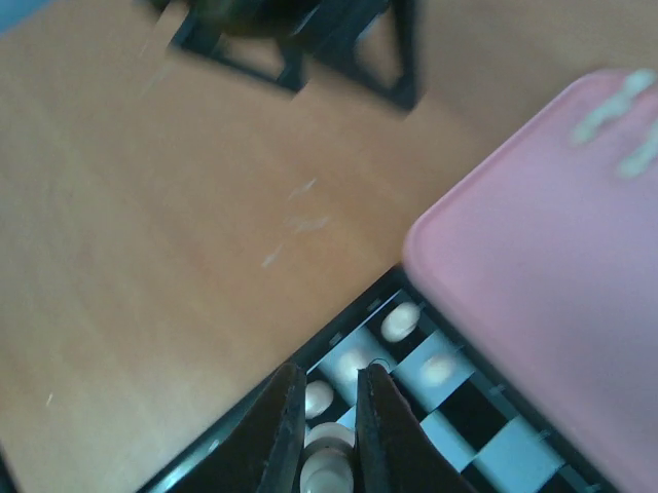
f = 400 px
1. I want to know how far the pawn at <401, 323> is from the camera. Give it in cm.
The camera is 25 cm from the pawn at <401, 323>.
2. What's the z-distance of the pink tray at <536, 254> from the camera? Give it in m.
About 0.27 m from the camera.
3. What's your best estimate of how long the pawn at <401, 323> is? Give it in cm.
That's around 3 cm.
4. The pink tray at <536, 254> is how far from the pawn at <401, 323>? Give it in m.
They're about 0.11 m apart.
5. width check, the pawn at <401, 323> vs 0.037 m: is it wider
no
